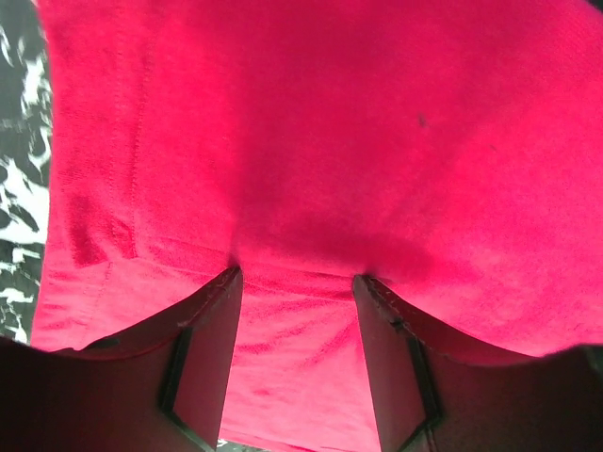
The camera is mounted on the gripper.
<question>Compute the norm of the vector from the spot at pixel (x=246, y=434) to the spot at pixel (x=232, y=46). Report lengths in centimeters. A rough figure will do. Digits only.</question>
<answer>25</answer>
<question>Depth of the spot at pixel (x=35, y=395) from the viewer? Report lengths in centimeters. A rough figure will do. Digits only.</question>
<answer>4</answer>
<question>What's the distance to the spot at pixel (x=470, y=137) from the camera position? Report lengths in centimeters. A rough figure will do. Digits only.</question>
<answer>11</answer>
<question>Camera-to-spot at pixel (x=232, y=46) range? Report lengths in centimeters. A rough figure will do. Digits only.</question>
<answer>10</answer>
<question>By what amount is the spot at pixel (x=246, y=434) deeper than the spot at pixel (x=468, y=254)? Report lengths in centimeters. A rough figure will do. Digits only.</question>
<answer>12</answer>
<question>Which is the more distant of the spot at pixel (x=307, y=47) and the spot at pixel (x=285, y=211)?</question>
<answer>spot at pixel (x=285, y=211)</answer>
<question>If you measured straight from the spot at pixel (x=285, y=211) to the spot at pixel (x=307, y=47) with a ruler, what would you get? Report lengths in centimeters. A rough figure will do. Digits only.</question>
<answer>5</answer>
